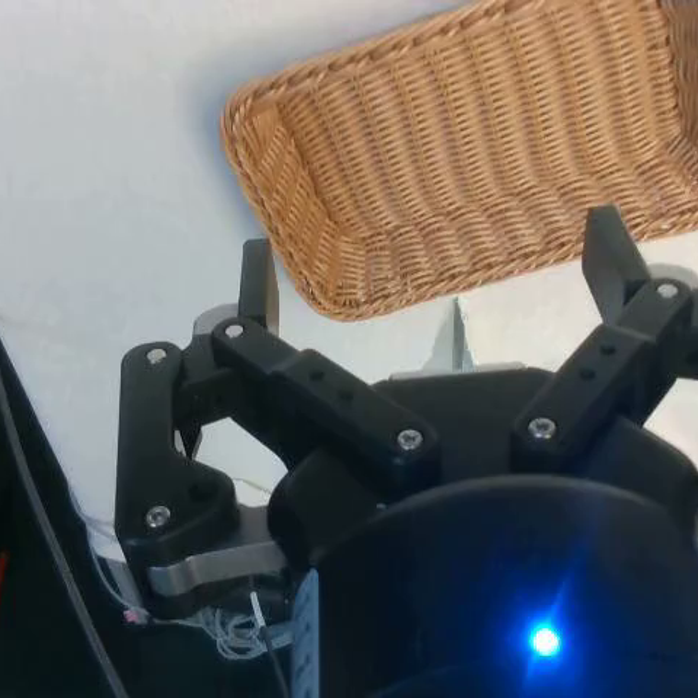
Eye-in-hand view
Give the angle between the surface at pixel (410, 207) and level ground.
roughly 0 degrees
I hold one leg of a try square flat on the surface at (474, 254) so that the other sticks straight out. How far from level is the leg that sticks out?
roughly 29 degrees
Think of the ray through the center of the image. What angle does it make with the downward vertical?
roughly 46 degrees
